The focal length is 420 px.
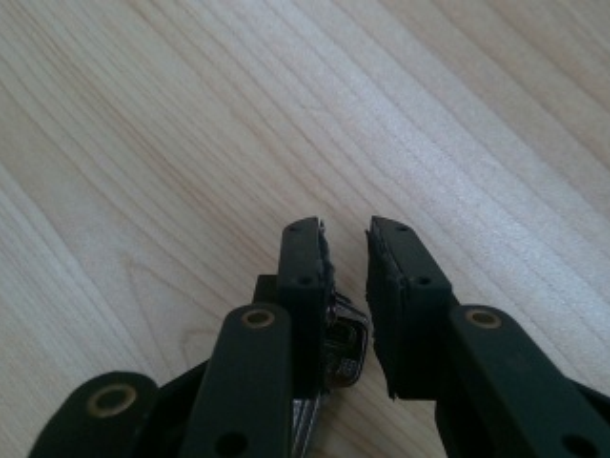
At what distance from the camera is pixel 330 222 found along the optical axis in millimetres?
124

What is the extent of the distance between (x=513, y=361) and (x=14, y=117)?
0.522ft

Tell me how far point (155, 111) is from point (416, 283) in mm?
100

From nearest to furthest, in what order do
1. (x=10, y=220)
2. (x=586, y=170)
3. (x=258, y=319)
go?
(x=258, y=319)
(x=586, y=170)
(x=10, y=220)

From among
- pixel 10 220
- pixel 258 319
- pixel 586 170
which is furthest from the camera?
pixel 10 220

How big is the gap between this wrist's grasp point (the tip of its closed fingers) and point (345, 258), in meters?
0.011

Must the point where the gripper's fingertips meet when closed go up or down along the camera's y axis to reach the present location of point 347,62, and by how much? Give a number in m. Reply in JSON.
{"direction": "up", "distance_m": 0.057}

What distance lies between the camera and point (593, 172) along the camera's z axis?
11.5 cm

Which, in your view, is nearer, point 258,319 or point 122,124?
point 258,319

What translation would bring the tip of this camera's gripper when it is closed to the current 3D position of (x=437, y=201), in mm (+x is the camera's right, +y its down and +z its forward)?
(28, -14, 8)

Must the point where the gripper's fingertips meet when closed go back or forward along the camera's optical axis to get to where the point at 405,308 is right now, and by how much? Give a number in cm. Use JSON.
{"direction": "back", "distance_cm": 3.8}

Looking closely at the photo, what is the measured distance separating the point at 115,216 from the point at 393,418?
0.105 m

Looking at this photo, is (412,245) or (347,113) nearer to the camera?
(412,245)

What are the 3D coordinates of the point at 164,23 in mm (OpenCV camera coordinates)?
(-45, -66, 132)

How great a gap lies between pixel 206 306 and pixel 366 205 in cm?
5.7

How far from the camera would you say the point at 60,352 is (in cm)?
13.2

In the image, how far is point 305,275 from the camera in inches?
3.00

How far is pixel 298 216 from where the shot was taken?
125mm

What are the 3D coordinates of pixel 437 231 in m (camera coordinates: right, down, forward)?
(0.038, 0.001, 0.120)

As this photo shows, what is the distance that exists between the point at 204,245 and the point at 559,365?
10.8 centimetres

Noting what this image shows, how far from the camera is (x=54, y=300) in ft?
0.437

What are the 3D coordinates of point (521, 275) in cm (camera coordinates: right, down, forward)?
(6.1, 1.3, 11.6)

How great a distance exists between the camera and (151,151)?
13.1 centimetres

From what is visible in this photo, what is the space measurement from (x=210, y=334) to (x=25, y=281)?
64 millimetres

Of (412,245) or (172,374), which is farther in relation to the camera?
(172,374)

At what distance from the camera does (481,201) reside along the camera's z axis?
0.118 m

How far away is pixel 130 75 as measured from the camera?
0.133 meters
